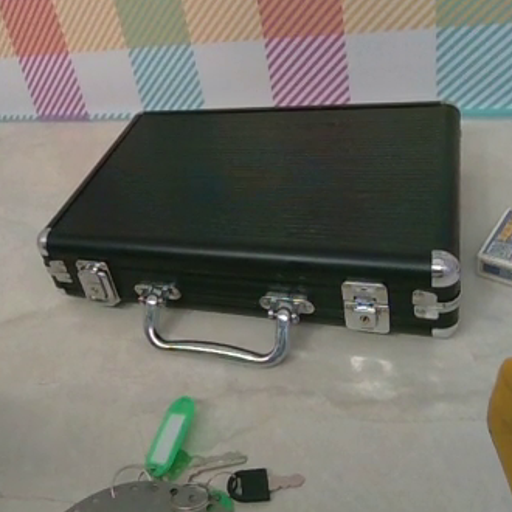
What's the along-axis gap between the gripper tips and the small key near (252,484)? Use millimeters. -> Roughly 151 mm.
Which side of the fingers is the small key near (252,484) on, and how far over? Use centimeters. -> Right: 4.0 cm.
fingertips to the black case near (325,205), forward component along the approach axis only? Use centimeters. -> Roughly 29.6 cm.
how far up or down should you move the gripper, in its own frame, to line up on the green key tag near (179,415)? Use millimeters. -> Down: 225 mm.
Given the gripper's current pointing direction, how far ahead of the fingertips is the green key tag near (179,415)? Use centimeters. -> Roughly 19.7 cm.
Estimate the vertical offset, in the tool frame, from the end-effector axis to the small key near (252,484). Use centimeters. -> Down: 22.7 cm.
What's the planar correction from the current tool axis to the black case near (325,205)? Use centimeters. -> Right: 10.0 cm and down: 13.5 cm.
